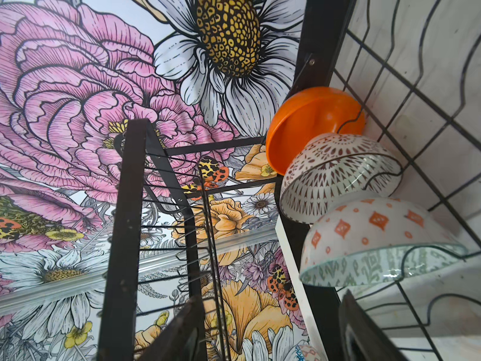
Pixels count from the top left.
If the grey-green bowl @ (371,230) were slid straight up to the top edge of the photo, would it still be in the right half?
Yes
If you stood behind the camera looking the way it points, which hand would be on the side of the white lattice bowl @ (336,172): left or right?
Right
